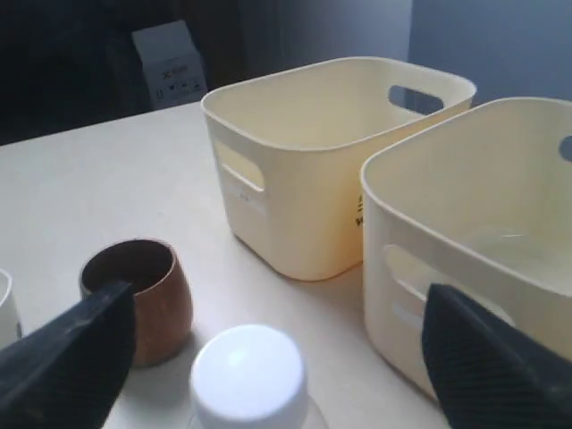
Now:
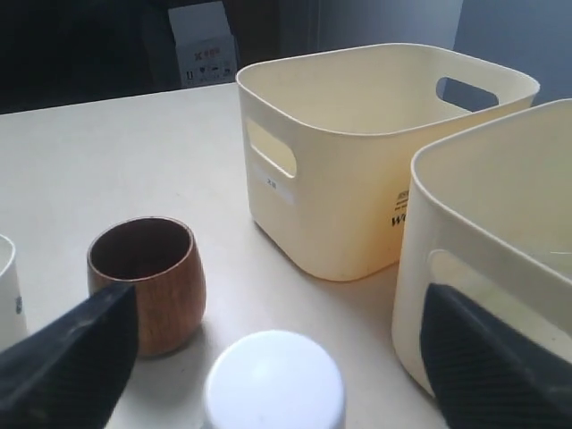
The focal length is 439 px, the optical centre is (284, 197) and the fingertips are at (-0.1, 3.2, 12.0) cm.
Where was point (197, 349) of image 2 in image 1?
[187, 356]
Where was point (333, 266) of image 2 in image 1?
[308, 268]
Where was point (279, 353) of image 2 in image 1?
[249, 343]
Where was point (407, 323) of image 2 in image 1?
[376, 312]
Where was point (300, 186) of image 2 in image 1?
[270, 198]
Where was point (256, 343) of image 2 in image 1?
[231, 337]
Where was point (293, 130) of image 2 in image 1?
[258, 150]
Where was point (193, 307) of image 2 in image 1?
[181, 317]
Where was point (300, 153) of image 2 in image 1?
[266, 169]
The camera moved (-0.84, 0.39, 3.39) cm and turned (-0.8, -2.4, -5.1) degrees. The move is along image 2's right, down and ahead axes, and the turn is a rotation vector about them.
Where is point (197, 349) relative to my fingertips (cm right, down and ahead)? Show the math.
Same point in image 1: (187, 356)
Lens distortion: small
Without the rotation = (187, 356) rotated by (0.8, 2.4, 5.1) degrees = (193, 339)
Shift in y = 339 − 349 = -10 px
Pixels from centre = 339 − 197 = 142 px
Depth = (focal length × move down − pixels from centre × move ahead) / shift = (439 × 0.39 − 142 × 3.39) / (-10) = (171.21 − 481.38) / (-10) = -310.17 / (-10) = 31.0 cm
Right of the camera = (x − centre x) × depth / focal length = (197 − 284) × 31.0 / 439 = -6.1 cm
Down from the camera = (y − centre y) × depth / focal length = (349 − 197) × 31.0 / 439 = 10.7 cm
From the fingertips = (right, down, depth) − fingertips = (-6.1, 10.7, 31.0) − (-0.1, 3.2, 12.0) = (-6.0, 7.5, 19.0) cm
If I closed now, would that point be between the fingertips? no
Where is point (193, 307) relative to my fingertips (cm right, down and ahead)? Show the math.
Same point in image 1: (181, 317)
Lens distortion: small
Without the rotation = (181, 317) rotated by (0.8, 2.4, 5.1) degrees = (191, 301)
Shift in y = 301 − 307 = -6 px, too small to triangulate
Depth ≈ 30.0 cm
Right of the camera = (x − centre x) × depth / focal length = (193 − 284) × 30.0 / 439 = -6.2 cm
Down from the camera = (y − centre y) × depth / focal length = (307 − 197) × 30.0 / 439 = 7.5 cm
From the fingertips = (right, down, depth) − fingertips = (-6.2, 7.5, 30.0) − (-0.1, 3.2, 12.0) = (-6.1, 4.3, 18.0) cm
If I closed now, would that point be between the fingertips? no
